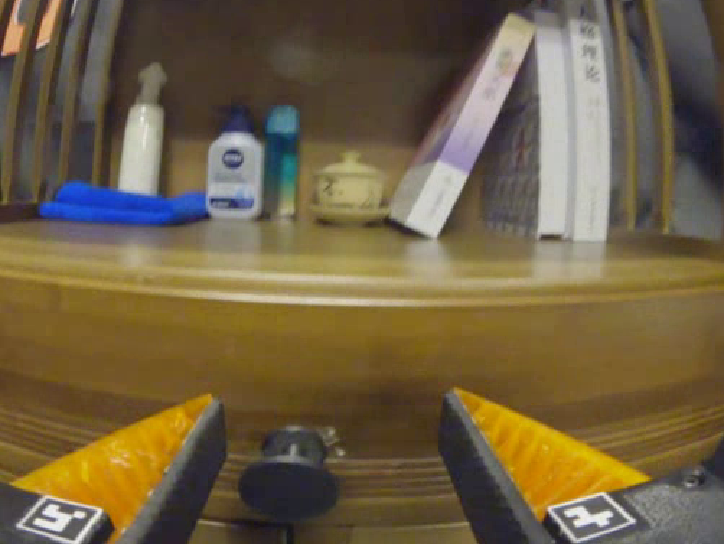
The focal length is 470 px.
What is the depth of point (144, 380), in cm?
17.8
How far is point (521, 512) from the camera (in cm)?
7.3
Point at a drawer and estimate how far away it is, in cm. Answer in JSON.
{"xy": [323, 370], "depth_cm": 17.9}
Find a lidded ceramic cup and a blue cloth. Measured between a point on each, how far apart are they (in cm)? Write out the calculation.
Lidded ceramic cup: at (348, 185), depth: about 45.1 cm
Blue cloth: at (121, 202), depth: about 38.7 cm
Difference in the image plane: about 20.6 cm
Depth difference = 45.1 - 38.7 = 6.4 cm
Distance = sqrt(difference in the image plane^2 + depth difference^2) = sqrt(20.6^2 + 6.4^2) = 21.6 cm
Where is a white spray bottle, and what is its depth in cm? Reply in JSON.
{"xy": [142, 133], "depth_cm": 47.7}
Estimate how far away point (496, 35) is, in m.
0.367
